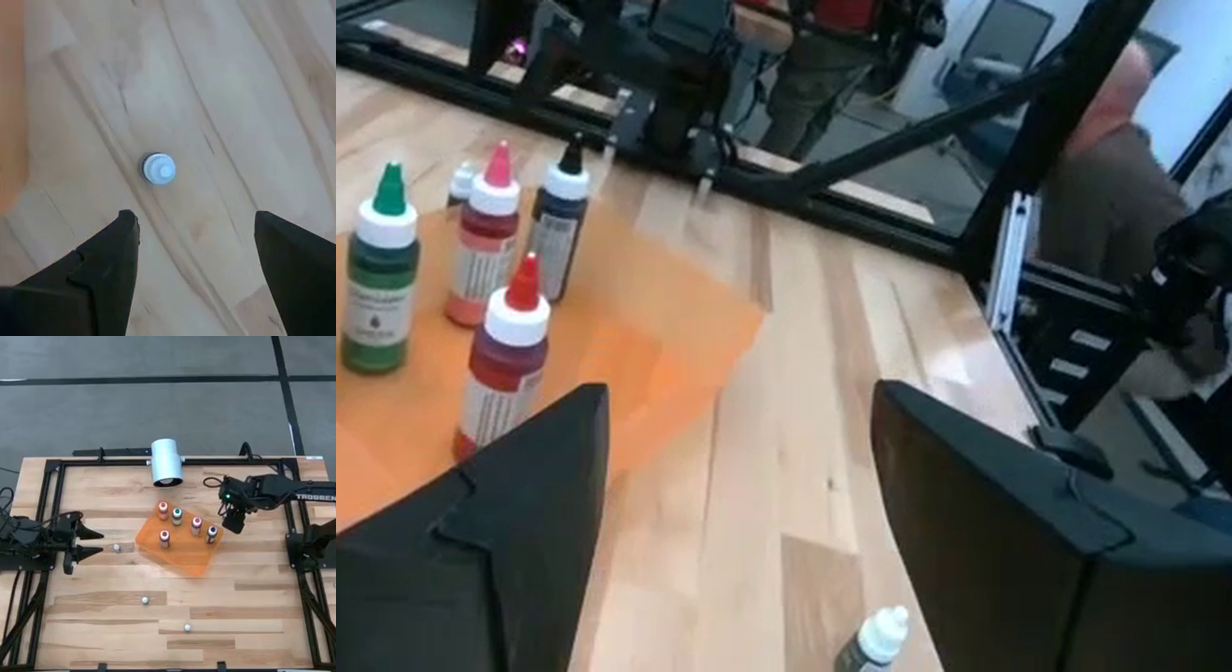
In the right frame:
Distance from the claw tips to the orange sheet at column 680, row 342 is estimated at 367mm.
